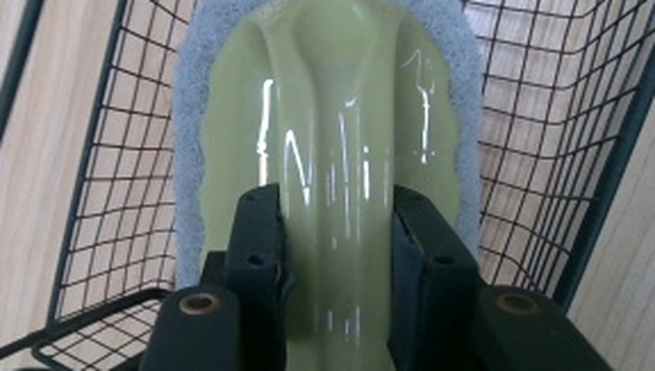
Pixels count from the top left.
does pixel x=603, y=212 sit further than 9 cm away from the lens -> yes
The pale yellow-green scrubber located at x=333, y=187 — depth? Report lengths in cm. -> It's about 9.0 cm away.
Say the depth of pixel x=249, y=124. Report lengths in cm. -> Close to 10.3 cm.
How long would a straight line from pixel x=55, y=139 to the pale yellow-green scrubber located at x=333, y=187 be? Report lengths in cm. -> They're about 22.3 cm apart.
